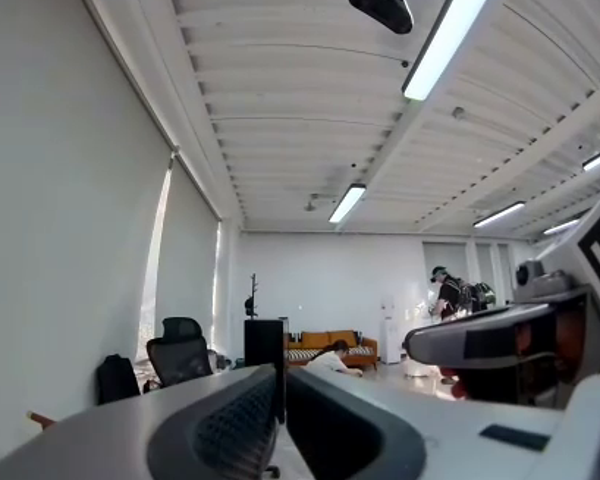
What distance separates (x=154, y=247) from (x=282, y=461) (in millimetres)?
2016

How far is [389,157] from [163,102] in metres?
2.305

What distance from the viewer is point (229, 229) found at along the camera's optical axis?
3634 mm

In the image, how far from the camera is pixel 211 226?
322.0cm

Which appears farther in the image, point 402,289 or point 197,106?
point 402,289

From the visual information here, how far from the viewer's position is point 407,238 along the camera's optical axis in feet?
15.867

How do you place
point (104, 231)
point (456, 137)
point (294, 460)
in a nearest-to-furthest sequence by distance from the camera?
point (104, 231) → point (294, 460) → point (456, 137)

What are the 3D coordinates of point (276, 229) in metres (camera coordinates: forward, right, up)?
(4.476, -0.474, 0.212)

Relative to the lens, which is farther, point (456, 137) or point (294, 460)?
point (456, 137)

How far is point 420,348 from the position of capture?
0.138 metres

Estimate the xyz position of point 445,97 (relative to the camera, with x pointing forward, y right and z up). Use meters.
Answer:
(1.782, 1.410, 1.381)

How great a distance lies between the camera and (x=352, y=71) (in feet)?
5.294

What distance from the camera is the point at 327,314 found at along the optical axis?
4.216 metres

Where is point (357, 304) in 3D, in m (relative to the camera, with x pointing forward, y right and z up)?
(4.324, 1.169, -1.292)

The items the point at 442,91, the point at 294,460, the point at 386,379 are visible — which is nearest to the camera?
the point at 294,460

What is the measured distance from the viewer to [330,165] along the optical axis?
2932 millimetres

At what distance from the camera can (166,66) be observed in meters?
1.180

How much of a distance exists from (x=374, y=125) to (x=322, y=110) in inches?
24.05

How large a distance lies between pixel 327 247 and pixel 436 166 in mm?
2492

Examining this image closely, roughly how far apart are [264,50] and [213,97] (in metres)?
0.658

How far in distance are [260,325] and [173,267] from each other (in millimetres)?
1041

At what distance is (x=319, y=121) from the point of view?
217.3 centimetres

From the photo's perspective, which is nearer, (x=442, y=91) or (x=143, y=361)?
(x=143, y=361)
